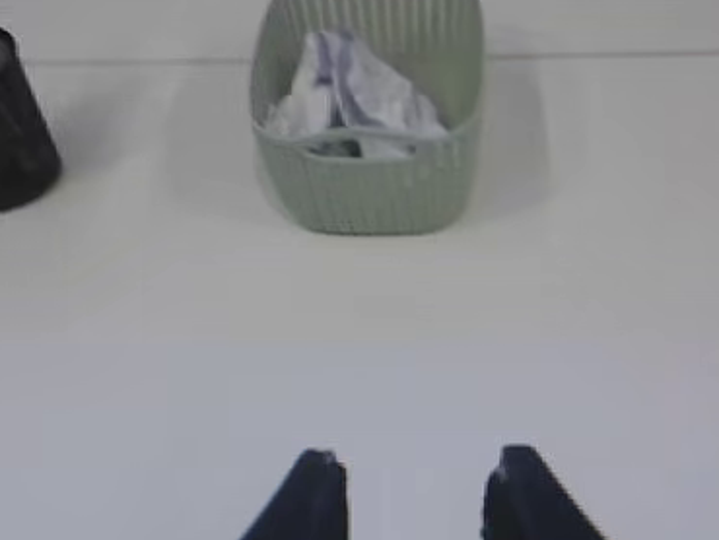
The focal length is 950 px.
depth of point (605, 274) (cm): 61.3
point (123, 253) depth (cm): 66.7
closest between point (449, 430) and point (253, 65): point (449, 430)
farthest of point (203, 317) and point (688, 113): point (688, 113)
